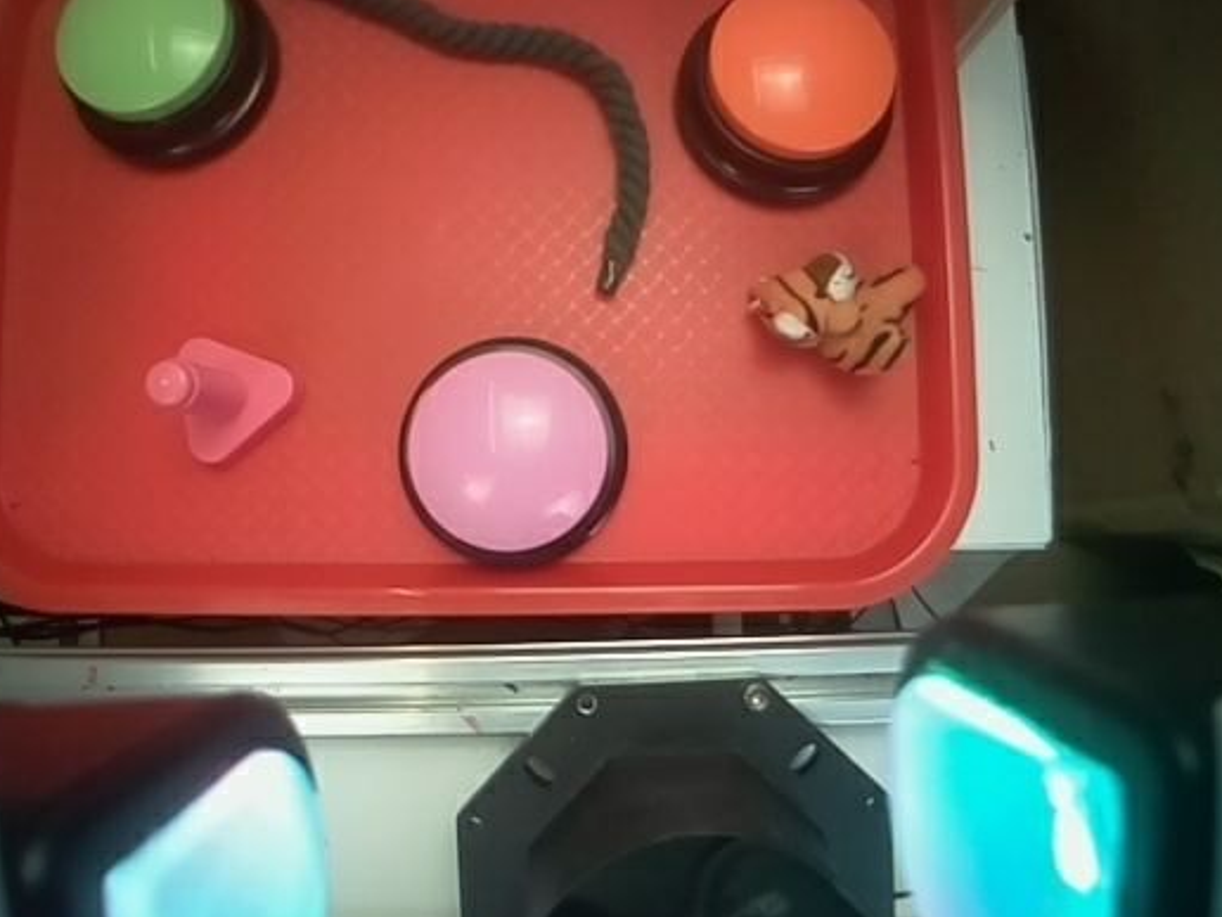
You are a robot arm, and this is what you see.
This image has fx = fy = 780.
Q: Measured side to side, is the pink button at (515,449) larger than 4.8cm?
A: yes
